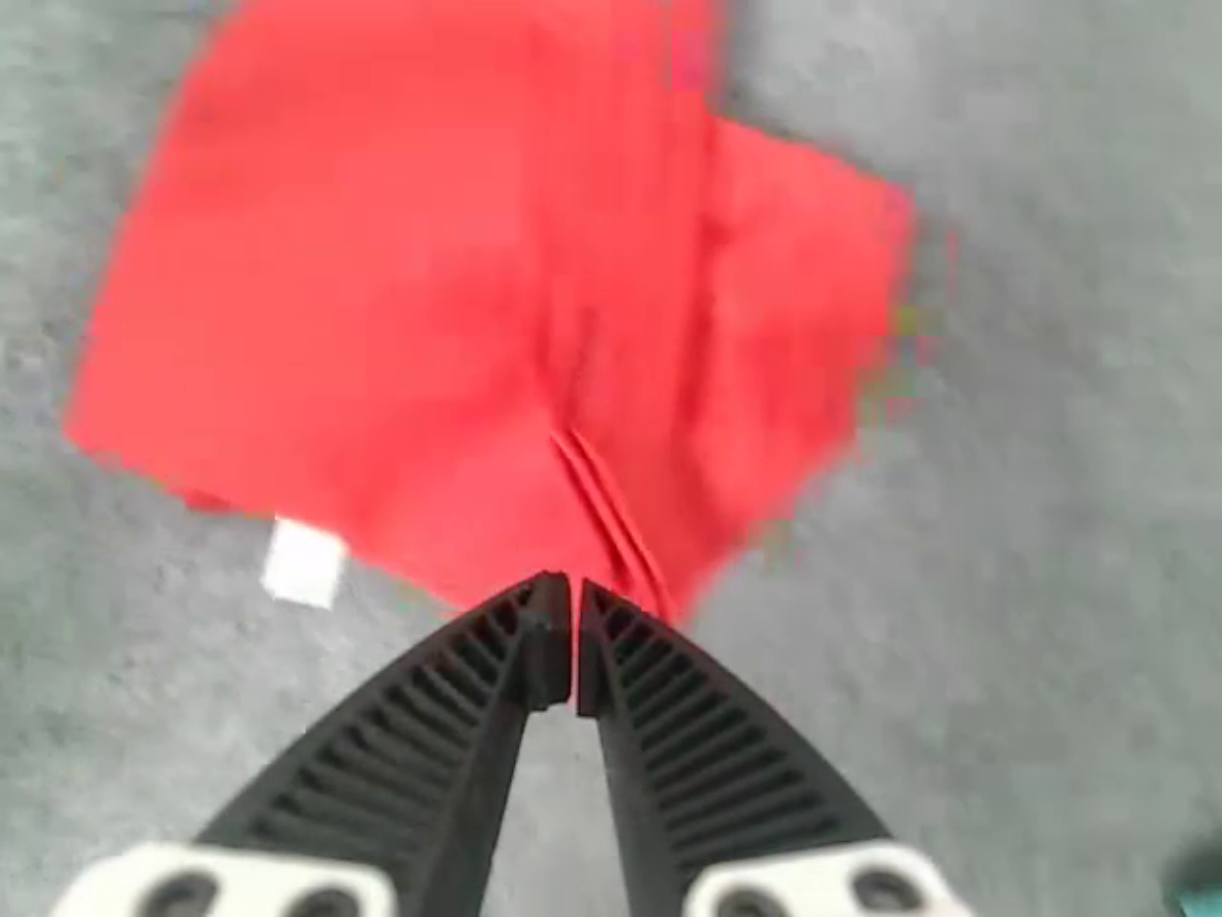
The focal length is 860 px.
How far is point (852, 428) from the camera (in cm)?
23.2
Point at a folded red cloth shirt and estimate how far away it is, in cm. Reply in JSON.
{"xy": [480, 304], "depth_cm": 21.2}
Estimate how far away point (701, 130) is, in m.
0.216
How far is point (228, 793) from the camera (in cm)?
23.8
